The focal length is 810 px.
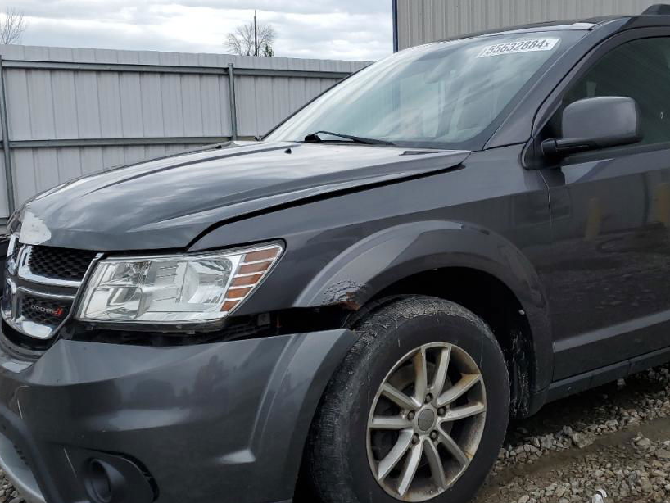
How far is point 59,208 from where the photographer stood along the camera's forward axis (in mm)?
2601

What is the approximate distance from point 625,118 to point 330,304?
123 centimetres

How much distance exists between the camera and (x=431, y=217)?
2.51 metres

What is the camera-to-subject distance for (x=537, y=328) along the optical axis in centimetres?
276

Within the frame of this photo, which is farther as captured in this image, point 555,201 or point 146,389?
point 555,201

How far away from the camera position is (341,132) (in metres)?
3.40

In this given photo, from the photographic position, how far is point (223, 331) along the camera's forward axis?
2173mm

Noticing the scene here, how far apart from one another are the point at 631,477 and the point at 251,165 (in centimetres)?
177

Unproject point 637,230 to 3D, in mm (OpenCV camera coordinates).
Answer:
(1146, -80, 3012)

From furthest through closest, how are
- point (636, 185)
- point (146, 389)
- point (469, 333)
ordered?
point (636, 185) > point (469, 333) > point (146, 389)

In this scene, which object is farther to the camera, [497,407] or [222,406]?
[497,407]

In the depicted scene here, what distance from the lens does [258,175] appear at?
8.42ft

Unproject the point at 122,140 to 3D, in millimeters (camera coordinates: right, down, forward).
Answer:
(-3405, -1781, 13483)

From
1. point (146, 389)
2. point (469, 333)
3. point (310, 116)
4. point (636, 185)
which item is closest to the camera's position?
point (146, 389)

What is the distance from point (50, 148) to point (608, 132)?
451 inches

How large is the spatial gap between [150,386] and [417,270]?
84cm

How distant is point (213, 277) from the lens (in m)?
2.19

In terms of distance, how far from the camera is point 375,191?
2.47 m

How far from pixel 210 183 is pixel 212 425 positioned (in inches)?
30.0

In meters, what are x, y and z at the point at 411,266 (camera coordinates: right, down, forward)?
(0.23, 0.05, 2.43)

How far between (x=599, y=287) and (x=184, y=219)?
155cm

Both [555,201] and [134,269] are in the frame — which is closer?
[134,269]

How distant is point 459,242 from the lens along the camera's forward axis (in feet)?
8.29
